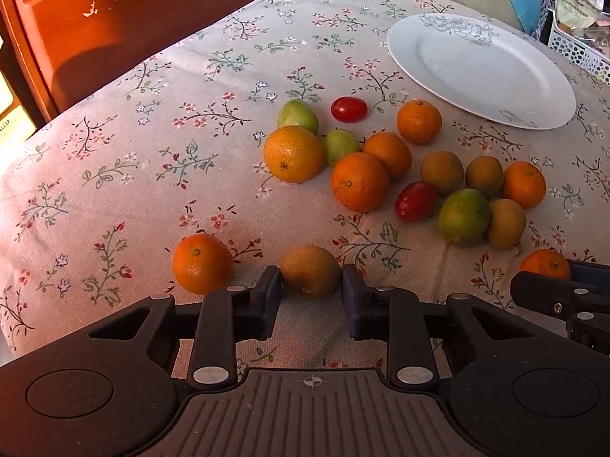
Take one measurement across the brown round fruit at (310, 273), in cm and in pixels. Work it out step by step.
Real size: about 2.4 cm
Edge pixels: (310, 244), (310, 298)
Size in the image = 298 - 244 = 54 px
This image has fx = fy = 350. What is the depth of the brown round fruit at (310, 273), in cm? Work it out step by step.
Distance from the camera = focal length * real size / size in the image = 350 * 2.4 / 54 = 15.6 cm
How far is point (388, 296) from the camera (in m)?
0.101
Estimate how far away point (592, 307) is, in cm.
10.1
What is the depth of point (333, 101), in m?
0.248
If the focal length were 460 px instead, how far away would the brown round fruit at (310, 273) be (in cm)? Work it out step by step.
Distance from the camera = focal length * real size / size in the image = 460 * 2.4 / 54 = 20.4 cm
